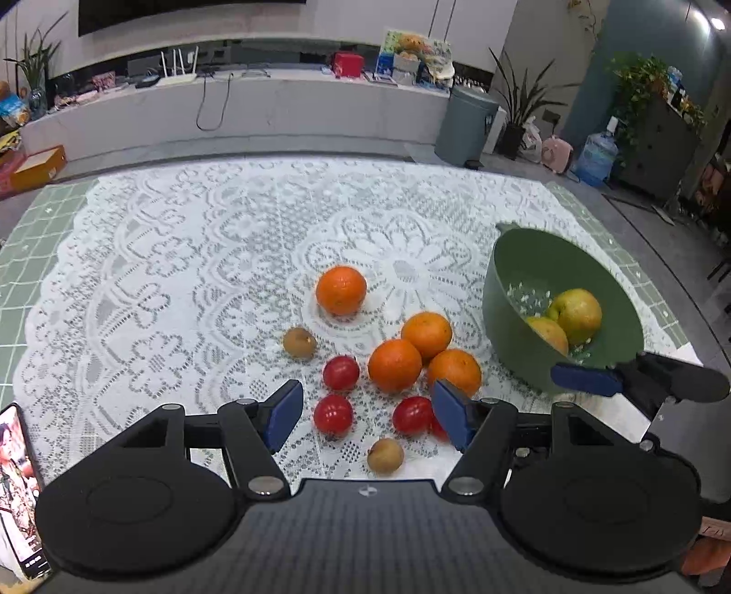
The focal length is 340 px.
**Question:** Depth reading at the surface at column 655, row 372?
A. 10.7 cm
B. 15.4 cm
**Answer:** B

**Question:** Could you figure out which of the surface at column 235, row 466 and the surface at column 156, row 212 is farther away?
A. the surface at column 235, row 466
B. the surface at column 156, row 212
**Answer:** B

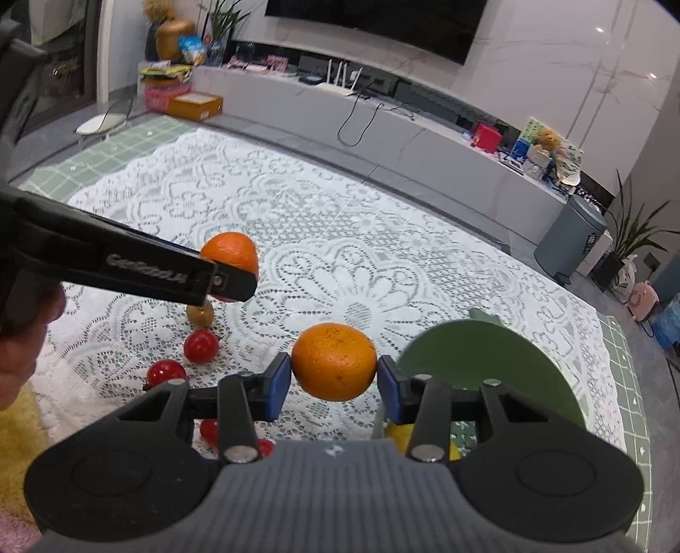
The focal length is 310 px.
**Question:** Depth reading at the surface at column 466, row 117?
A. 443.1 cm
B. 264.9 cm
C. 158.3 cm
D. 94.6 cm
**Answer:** C

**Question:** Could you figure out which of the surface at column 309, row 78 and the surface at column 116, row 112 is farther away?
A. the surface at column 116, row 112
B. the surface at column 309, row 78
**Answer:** B

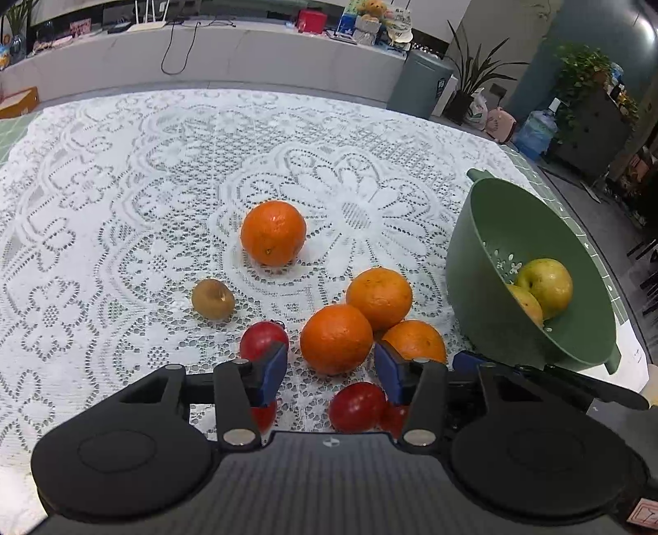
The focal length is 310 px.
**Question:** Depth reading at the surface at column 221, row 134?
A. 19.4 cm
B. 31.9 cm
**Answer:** B

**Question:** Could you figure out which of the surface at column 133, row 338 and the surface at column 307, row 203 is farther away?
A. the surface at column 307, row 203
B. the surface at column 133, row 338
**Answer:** A

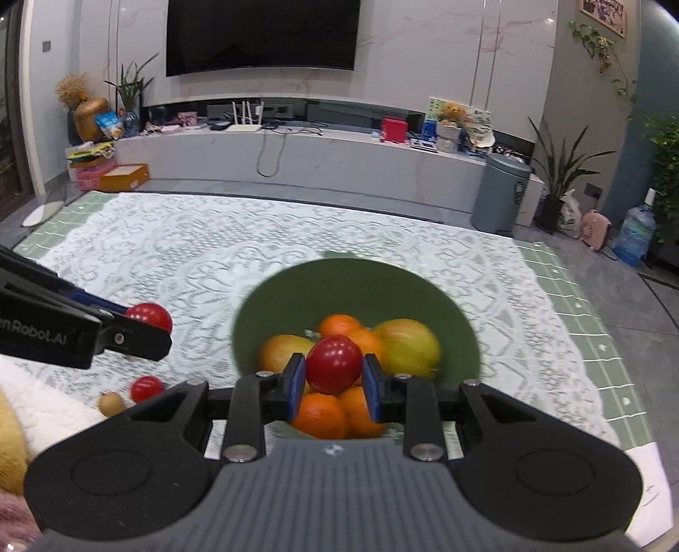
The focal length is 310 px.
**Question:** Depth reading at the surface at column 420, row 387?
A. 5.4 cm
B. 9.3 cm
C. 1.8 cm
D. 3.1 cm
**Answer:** B

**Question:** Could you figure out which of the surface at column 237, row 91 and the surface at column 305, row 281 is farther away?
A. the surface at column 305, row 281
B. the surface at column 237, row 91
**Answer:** B

